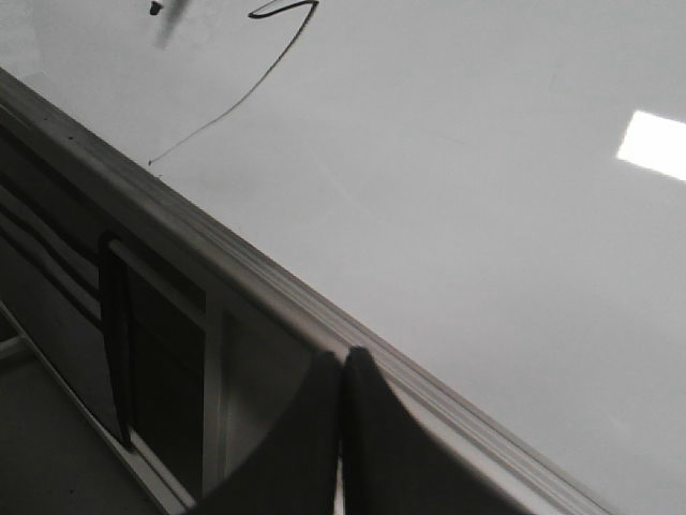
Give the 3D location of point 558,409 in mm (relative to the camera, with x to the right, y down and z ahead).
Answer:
(75, 58, 188)

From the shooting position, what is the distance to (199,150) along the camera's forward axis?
0.947ft

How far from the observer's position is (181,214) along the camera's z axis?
0.898 feet

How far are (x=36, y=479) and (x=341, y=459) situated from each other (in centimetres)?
112.2

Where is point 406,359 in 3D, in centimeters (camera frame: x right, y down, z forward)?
(2.4, 4.6, 21.1)

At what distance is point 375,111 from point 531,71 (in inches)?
2.80

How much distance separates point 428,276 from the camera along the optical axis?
0.221m

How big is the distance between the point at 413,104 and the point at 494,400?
0.136 m

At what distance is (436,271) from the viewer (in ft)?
0.722

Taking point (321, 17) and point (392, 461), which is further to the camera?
point (321, 17)

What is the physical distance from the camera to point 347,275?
235 mm

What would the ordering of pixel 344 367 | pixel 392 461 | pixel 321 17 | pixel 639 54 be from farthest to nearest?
pixel 321 17
pixel 639 54
pixel 344 367
pixel 392 461

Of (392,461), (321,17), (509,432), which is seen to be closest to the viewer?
(392,461)

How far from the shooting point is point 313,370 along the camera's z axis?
0.330ft

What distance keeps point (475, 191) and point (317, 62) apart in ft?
0.374

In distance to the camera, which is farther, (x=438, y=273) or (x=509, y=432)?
(x=438, y=273)

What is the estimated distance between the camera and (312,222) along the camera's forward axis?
0.250m

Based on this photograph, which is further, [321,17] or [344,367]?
[321,17]

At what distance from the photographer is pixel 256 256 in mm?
251

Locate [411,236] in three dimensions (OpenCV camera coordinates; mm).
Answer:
(28, -4, 229)

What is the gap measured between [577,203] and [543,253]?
0.023 metres

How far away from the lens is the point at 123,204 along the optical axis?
11.54 inches

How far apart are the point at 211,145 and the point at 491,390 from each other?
0.190 metres
